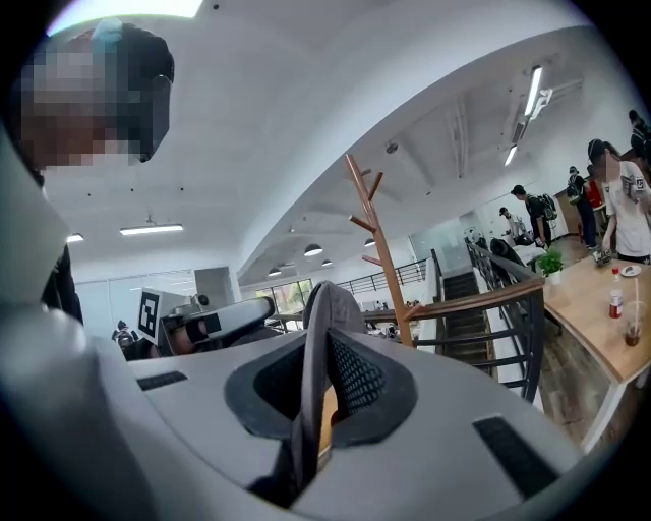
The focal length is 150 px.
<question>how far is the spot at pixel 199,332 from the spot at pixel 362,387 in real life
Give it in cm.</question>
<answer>17.0 centimetres</answer>
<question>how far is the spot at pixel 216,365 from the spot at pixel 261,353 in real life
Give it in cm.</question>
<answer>2.5 centimetres</answer>
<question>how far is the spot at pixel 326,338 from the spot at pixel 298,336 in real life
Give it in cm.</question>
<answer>1.9 centimetres</answer>
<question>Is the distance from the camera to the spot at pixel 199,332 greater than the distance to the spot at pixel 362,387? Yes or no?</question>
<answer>yes</answer>
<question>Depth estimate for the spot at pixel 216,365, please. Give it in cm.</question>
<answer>5.7 centimetres</answer>
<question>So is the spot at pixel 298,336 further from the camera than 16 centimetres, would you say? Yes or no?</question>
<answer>no</answer>
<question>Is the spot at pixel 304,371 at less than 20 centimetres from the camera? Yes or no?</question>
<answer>yes</answer>
